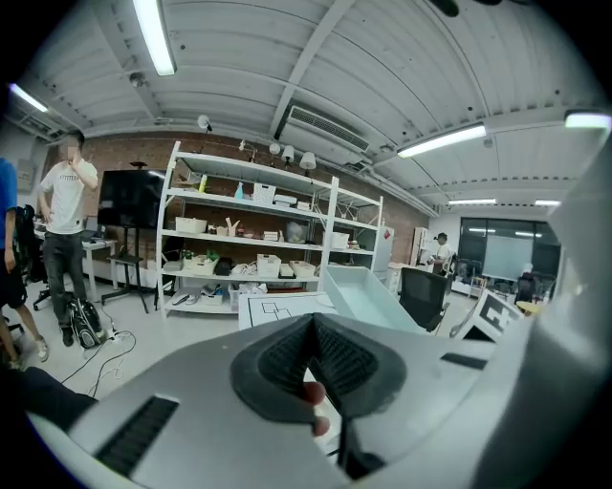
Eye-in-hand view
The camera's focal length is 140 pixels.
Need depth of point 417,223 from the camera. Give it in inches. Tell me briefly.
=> The camera sees point 417,223 at a depth of 155.4 in.
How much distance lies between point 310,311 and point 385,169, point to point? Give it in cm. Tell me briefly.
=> A string stretched from point 310,311 to point 385,169 would measure 341.1 cm.
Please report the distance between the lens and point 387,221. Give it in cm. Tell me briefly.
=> Along the camera's viewing axis, point 387,221 is 329.4 cm out.
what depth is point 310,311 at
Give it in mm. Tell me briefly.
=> Seen from the camera, point 310,311 lies at a depth of 679 mm.
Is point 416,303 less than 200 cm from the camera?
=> Yes
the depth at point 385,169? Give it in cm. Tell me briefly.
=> Point 385,169 sits 280.2 cm from the camera.
